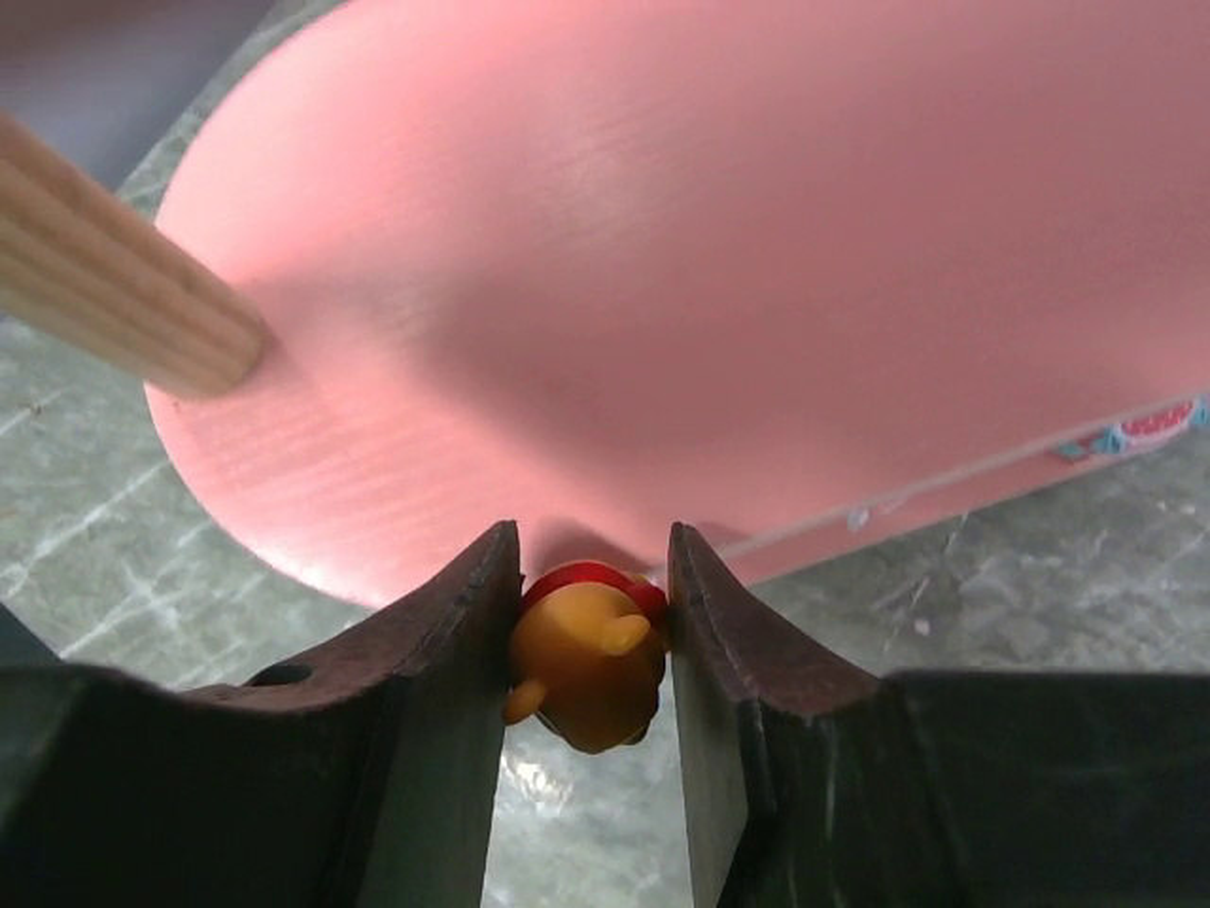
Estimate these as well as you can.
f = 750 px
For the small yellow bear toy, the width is 25 millimetres.
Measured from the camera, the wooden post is 136 millimetres away.
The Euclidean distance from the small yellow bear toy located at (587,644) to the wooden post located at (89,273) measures 114 millimetres.
